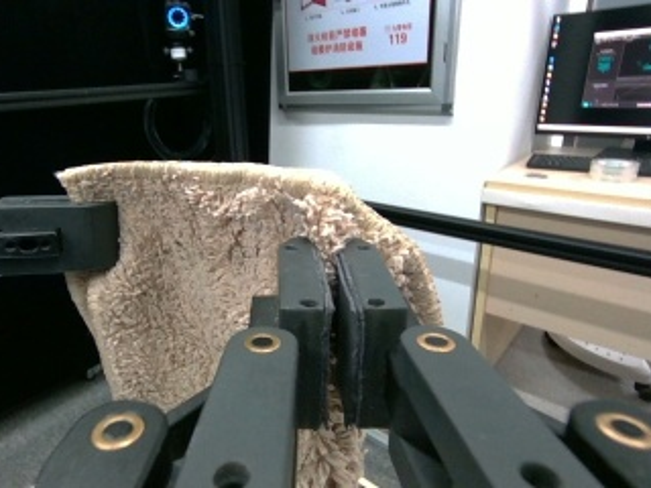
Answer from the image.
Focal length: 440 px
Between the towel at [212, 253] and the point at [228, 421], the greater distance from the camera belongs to the towel at [212, 253].
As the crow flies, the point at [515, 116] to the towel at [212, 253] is 1416 mm.
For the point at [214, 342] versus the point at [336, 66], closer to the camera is the point at [214, 342].
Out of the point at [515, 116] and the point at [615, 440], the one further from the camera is the point at [515, 116].
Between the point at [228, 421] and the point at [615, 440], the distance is 46 mm.
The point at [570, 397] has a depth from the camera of 1523 mm.
